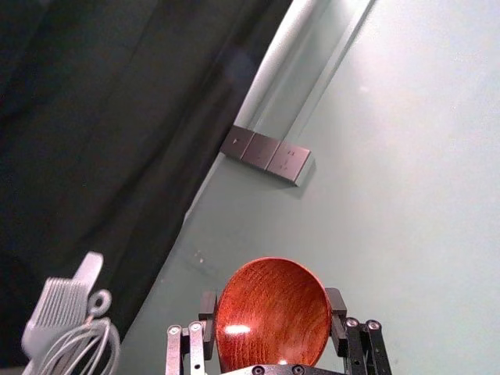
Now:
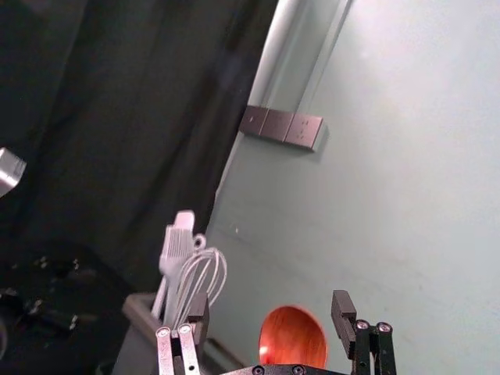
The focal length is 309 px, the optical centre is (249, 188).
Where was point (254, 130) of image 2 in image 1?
[235, 154]
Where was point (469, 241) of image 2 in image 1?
[459, 315]
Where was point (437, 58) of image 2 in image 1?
[441, 103]
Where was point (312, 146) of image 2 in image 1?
[295, 179]
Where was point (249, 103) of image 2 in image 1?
[235, 123]
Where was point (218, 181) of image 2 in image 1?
[189, 203]
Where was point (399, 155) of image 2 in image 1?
[389, 204]
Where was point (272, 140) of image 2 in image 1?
[253, 166]
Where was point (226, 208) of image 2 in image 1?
[194, 234]
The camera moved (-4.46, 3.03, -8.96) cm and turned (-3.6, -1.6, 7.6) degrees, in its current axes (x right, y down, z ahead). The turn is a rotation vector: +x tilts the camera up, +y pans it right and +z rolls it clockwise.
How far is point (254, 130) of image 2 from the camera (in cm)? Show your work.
Match in image 1: (235, 154)
Lens distortion: small
Corrected for the turn = (235, 154) rotated by (3.6, 1.6, -7.6) degrees = (238, 136)
Disparity in x = 238 - 254 = -16 px
Pixels from centre = 238 - 249 = -11 px
Depth = (focal length · move right - pixels from centre · move ahead) / disparity = (309 · (-4.46) - (-11) · (-8.96)) / (-16) = (-1378.14 - 98.56) / (-16) = -1476.7 / (-16) = 92.3 cm
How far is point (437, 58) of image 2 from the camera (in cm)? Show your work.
Match in image 1: (441, 103)
Lens distortion: small
Corrected for the turn = (441, 103) rotated by (3.6, 1.6, -7.6) degrees = (443, 54)
Disparity in x = 443 - 437 = 6 px, too small to triangulate
Estimated depth ≈ 73.1 cm
